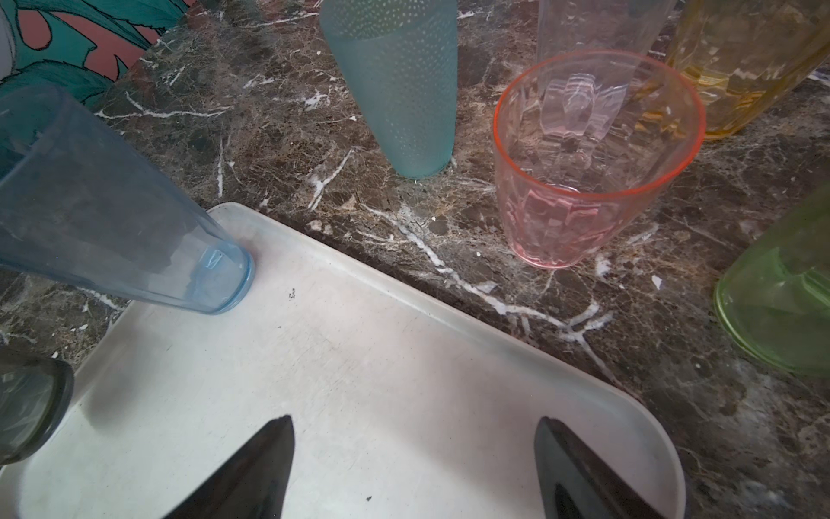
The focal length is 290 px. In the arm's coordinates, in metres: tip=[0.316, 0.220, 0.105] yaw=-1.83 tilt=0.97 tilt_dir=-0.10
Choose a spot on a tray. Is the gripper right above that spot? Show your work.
Tray: pixel (416, 397)
Spot straight below the gripper: (442, 433)
Offset right in the picture ~ -0.014 m
Offset up in the picture ~ 0.019 m
Picture right, in the arm's axes = (cos(yaw), sin(yaw)) = (cos(-1.83), sin(-1.83)) = (-0.256, -0.967)
Picture up, in the arm's axes = (-sin(yaw), cos(yaw)) = (0.967, -0.256)
Move = offset right * picture right + offset up * picture up = -0.014 * (-0.256, -0.967) + 0.019 * (0.967, -0.256) = (0.022, 0.009) m
Target = tip + move = (0.316, 0.220) + (0.022, 0.009) = (0.338, 0.229) m
Distance to move = sqrt(0.022**2 + 0.009**2) = 0.024 m
Lined up (within 0.02 m)? 0.024 >= 0.02, so no
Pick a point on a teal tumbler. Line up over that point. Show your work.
Teal tumbler: pixel (393, 40)
Spot straight below the gripper: (442, 433)
Offset right in the picture ~ -0.001 m
Offset up in the picture ~ 0.166 m
Picture right, in the arm's axes = (cos(yaw), sin(yaw)) = (cos(-1.83), sin(-1.83)) = (-0.256, -0.967)
Picture up, in the arm's axes = (-sin(yaw), cos(yaw)) = (0.967, -0.256)
Move = offset right * picture right + offset up * picture up = -0.001 * (-0.256, -0.967) + 0.166 * (0.967, -0.256) = (0.161, -0.042) m
Target = tip + move = (0.316, 0.220) + (0.161, -0.042) = (0.477, 0.178) m
Distance to move = sqrt(0.161**2 + (-0.042)**2) = 0.166 m
Already lined up (within 0.02 m)? 0.166 >= 0.02, so no
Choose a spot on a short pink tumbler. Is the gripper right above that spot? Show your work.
Short pink tumbler: pixel (595, 136)
Spot straight below the gripper: (442, 433)
Offset right in the picture ~ 0.106 m
Offset up in the picture ~ 0.144 m
Picture right, in the arm's axes = (cos(yaw), sin(yaw)) = (cos(-1.83), sin(-1.83)) = (-0.256, -0.967)
Picture up, in the arm's axes = (-sin(yaw), cos(yaw)) = (0.967, -0.256)
Move = offset right * picture right + offset up * picture up = 0.106 * (-0.256, -0.967) + 0.144 * (0.967, -0.256) = (0.112, -0.139) m
Target = tip + move = (0.316, 0.220) + (0.112, -0.139) = (0.428, 0.081) m
Distance to move = sqrt(0.112**2 + (-0.139)**2) = 0.179 m
Lined up (within 0.02 m)? 0.179 >= 0.02, so no
